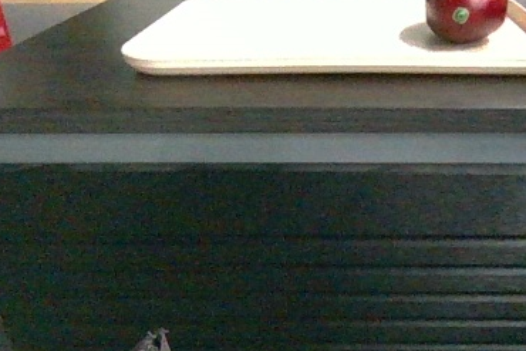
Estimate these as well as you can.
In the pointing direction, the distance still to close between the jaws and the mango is 0.350 m.
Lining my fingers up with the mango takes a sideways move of 0.075 m right.
